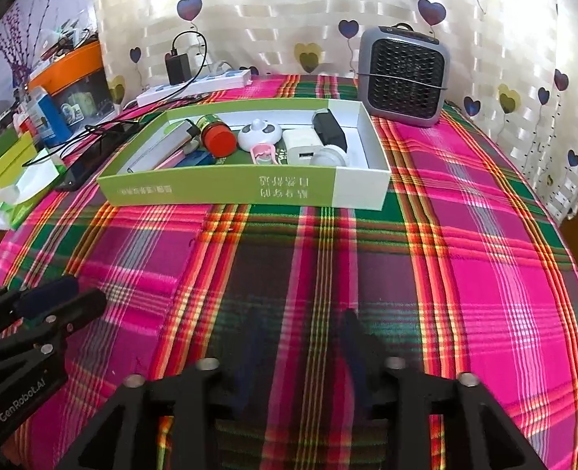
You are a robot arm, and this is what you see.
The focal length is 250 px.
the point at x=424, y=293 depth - 5 in
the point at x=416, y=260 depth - 6 in
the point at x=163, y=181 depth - 7 in
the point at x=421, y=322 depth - 5 in
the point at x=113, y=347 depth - 4 in
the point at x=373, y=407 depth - 2 in
